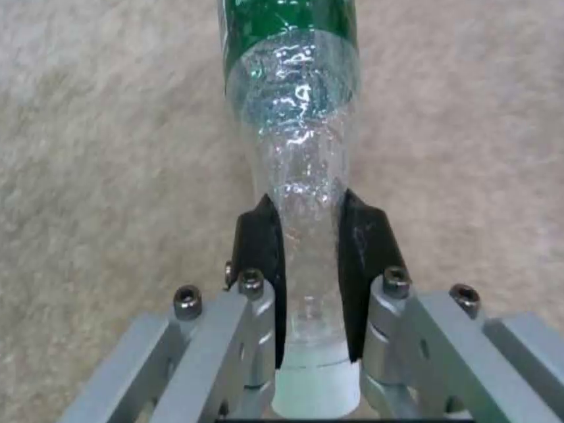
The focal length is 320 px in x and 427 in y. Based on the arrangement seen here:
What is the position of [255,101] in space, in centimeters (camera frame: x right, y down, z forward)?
(-1.0, -3.0, 11.8)

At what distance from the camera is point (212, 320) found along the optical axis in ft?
0.239

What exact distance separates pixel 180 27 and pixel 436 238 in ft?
0.601

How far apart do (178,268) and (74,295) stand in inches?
1.92

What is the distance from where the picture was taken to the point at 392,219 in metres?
0.183

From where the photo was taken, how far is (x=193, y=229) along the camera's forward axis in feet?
0.546

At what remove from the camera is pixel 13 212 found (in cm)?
15.7

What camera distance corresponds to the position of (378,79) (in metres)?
0.210

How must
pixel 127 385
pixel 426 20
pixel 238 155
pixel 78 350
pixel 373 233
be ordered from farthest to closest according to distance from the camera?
pixel 426 20 → pixel 238 155 → pixel 78 350 → pixel 373 233 → pixel 127 385

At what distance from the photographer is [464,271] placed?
0.590 feet

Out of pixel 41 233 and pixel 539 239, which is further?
pixel 539 239

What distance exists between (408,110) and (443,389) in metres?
0.164

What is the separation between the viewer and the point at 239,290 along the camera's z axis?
0.085m

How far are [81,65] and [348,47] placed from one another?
157 millimetres

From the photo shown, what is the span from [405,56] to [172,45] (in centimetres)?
15.4

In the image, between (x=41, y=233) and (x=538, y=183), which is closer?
(x=41, y=233)

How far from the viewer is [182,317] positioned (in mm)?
81

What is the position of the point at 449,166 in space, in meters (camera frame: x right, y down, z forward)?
(0.103, -0.021, 0.198)

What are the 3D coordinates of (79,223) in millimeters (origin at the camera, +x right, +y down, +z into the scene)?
(-103, 5, 160)

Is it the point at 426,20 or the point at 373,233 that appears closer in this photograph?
the point at 373,233

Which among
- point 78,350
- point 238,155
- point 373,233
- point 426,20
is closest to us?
point 373,233

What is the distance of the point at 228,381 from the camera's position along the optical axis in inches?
2.63

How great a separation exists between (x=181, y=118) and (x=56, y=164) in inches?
2.67
